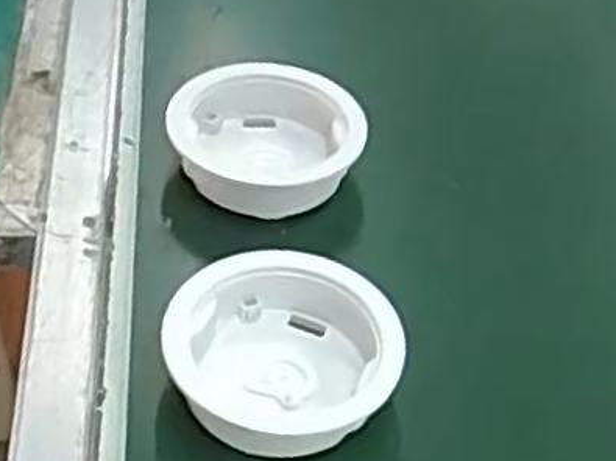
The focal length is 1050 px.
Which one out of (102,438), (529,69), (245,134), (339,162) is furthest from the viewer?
(529,69)

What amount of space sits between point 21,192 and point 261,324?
0.12 metres

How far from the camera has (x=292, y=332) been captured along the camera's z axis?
354mm

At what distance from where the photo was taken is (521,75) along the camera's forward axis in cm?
65.6

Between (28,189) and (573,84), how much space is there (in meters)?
0.35

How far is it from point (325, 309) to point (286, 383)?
0.102 ft

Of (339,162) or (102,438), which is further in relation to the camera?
(339,162)

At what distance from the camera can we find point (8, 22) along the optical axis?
19.03 inches

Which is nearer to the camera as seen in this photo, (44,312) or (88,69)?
(44,312)

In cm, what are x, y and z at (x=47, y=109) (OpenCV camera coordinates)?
(-10.9, -5.1, 44.6)

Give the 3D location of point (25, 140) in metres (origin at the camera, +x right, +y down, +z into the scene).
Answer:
(-0.113, -0.036, 0.429)

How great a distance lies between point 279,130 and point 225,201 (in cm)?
5.1

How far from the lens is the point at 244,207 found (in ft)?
1.28

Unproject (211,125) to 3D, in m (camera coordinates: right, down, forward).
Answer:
(-0.038, -0.042, 0.418)

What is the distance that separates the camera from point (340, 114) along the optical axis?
1.344ft

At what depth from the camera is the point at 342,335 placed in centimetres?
35.4

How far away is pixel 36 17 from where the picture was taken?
488 millimetres

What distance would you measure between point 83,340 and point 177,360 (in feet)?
0.12

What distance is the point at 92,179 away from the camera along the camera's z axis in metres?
0.39

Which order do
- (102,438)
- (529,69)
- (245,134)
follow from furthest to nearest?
(529,69) > (245,134) > (102,438)

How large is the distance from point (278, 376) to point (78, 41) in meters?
0.19

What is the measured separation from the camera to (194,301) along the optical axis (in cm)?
33.4

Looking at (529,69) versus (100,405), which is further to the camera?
(529,69)
